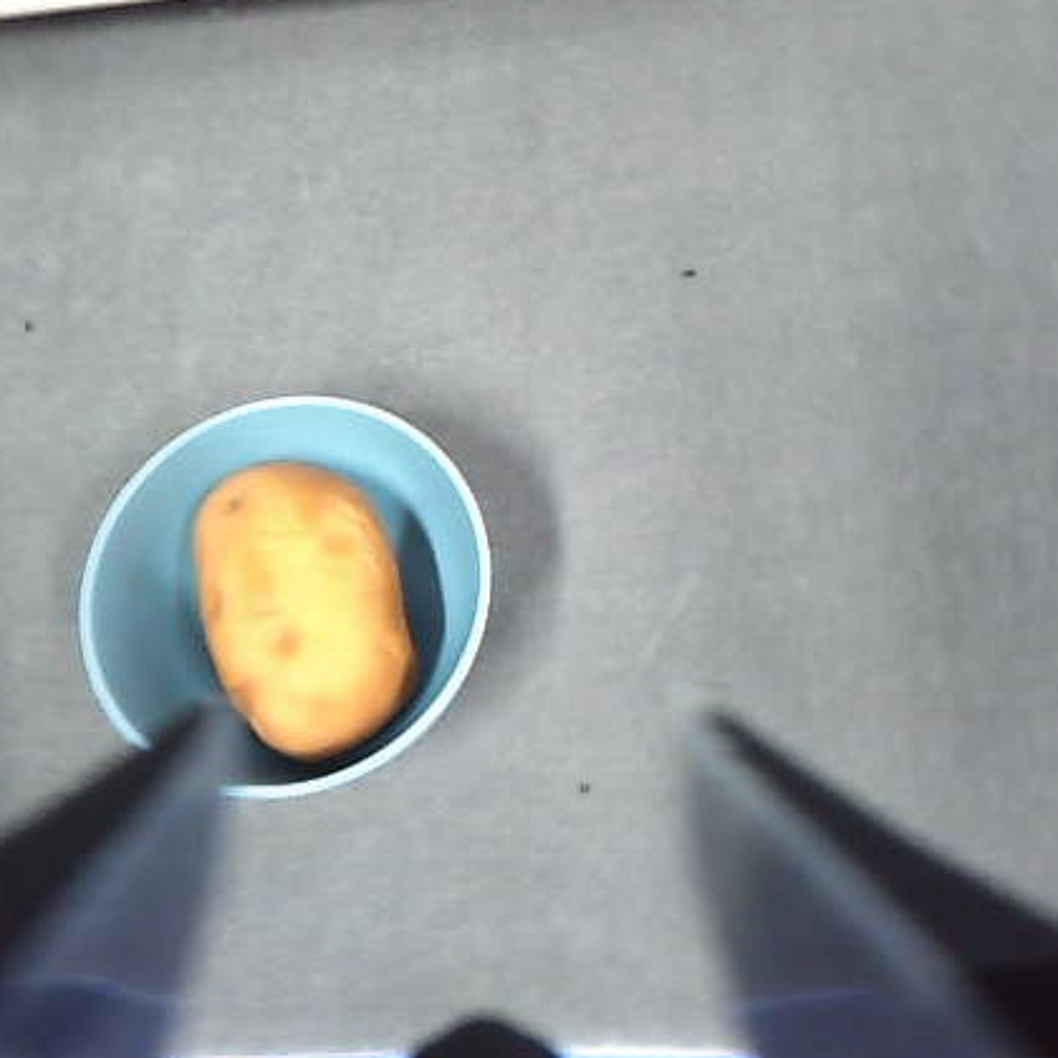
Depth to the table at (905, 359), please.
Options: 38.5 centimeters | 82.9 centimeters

38.5 centimeters

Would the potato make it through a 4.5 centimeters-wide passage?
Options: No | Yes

No

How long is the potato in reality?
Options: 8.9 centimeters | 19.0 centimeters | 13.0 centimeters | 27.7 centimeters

8.9 centimeters

